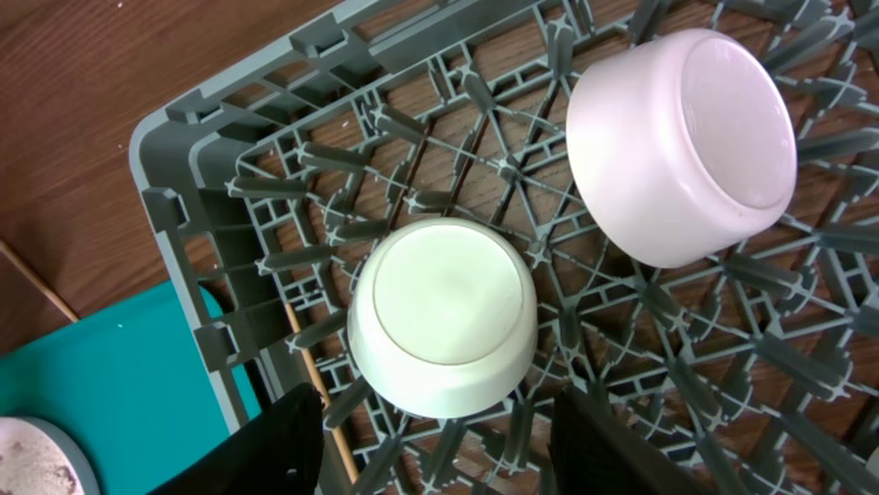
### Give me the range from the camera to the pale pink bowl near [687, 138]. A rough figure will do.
Close to 7 inches.

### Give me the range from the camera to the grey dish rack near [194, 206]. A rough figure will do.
Close to 12 inches.

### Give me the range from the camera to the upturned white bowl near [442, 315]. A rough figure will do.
Close to 9 inches.

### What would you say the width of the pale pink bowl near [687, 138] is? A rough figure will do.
Something like 4 inches.

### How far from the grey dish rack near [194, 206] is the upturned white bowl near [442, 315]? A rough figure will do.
It's about 8 inches.

